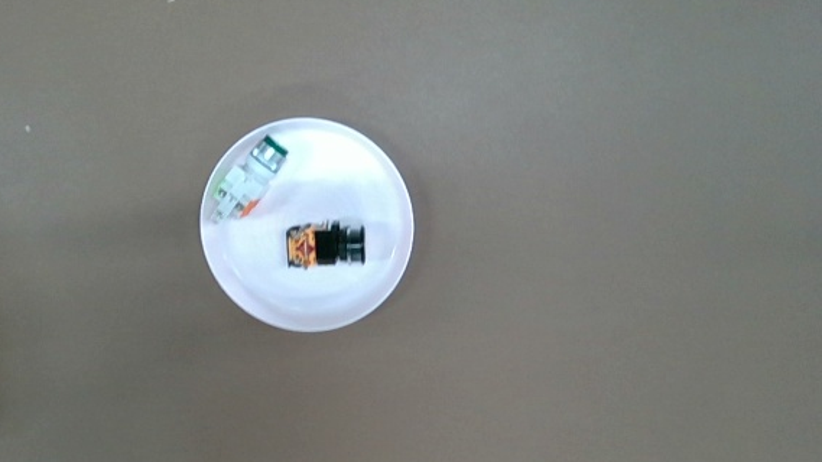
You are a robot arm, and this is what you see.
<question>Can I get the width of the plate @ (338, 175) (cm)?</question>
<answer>Roughly 18.2 cm.</answer>
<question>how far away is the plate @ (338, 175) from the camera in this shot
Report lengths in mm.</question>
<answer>That's 486 mm.</answer>
